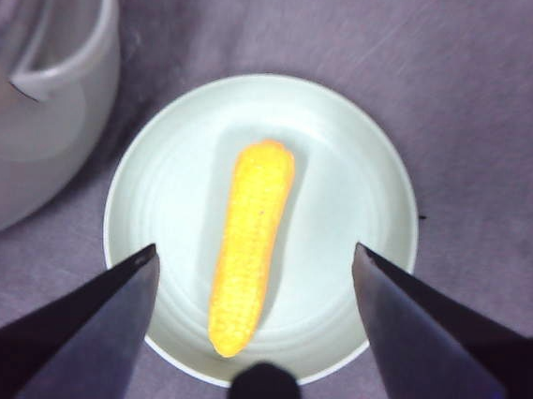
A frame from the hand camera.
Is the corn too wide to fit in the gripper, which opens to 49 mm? no
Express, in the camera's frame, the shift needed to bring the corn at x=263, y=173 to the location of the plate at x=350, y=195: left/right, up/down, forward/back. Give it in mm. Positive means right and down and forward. 61, 15, 31
